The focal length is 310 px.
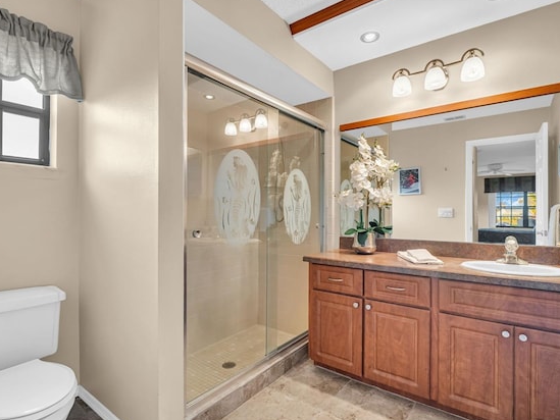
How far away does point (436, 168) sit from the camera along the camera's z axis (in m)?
2.35

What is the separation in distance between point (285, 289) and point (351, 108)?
169 centimetres

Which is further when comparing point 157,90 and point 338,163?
point 338,163

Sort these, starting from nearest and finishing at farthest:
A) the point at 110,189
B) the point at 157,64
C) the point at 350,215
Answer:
the point at 157,64 < the point at 110,189 < the point at 350,215

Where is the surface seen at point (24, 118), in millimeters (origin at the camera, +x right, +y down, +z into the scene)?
(-1542, -552, 1872)

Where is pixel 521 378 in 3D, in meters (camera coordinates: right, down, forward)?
(1.19, 0.83, 1.52)

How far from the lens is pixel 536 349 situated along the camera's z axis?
149cm

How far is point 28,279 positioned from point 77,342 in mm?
506

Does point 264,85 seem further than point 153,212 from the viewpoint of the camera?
Yes

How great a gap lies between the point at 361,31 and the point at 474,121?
1.04m

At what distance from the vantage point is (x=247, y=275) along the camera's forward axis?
2527 millimetres

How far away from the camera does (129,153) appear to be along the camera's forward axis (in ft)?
5.23

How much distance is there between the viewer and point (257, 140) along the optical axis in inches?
91.3

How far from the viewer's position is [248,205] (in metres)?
2.22

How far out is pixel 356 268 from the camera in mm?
2053

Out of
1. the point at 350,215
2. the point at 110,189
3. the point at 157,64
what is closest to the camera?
the point at 157,64

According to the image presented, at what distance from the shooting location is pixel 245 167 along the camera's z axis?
7.25ft

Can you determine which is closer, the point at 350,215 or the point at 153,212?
the point at 153,212

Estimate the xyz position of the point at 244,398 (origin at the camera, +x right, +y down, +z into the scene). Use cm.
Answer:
(-22, 116, 191)

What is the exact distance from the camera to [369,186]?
2.41 metres

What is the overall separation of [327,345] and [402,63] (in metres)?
2.24

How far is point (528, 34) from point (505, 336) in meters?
1.90

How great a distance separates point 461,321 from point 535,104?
58.8 inches
